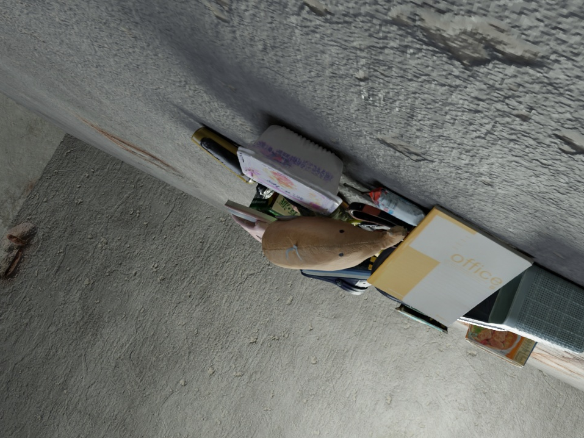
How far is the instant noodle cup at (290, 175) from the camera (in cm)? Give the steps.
Edge pixels: (237, 148), (342, 201)
Actual size across the view ≈ 15.2 cm
Size in the image = √((342 - 237)² + (201 - 148)²) = 118 px
Focal length ≈ 560 px
Depth = focal length × actual size / size in the image = 560 × 15.2 / 118 = 72.1 cm
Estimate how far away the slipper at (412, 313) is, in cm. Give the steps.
Edge pixels: (368, 262), (504, 318)
Actual size across the view ≈ 22.8 cm
Size in the image = √((504 - 368)² + (318 - 262)²) = 147 px
Depth = focal length × actual size / size in the image = 560 × 22.8 / 147 = 86.9 cm
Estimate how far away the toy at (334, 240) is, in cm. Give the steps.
Edge pixels: (262, 235), (402, 240)
Actual size across the view ≈ 19.7 cm
Size in the image = √((402 - 262)² + (240 - 235)²) = 140 px
Depth = focal length × actual size / size in the image = 560 × 19.7 / 140 = 78.8 cm
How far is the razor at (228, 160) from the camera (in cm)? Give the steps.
Edge pixels: (195, 130), (274, 193)
Actual size across the view ≈ 17.0 cm
Size in the image = √((274 - 195)² + (193 - 130)²) = 101 px
Depth = focal length × actual size / size in the image = 560 × 17.0 / 101 = 94.3 cm
